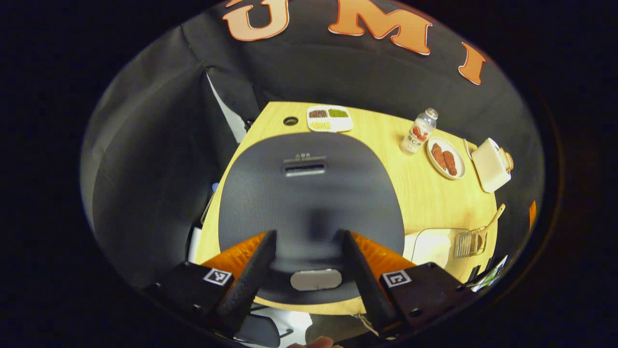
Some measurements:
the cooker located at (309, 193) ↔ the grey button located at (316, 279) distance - 105 mm
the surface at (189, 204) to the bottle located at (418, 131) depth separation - 383 mm
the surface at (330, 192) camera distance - 172 mm
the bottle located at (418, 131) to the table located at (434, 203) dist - 246 mm
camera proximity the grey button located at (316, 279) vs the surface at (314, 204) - The grey button located at (316, 279)
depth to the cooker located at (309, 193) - 172 mm
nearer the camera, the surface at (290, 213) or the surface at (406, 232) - The surface at (290, 213)
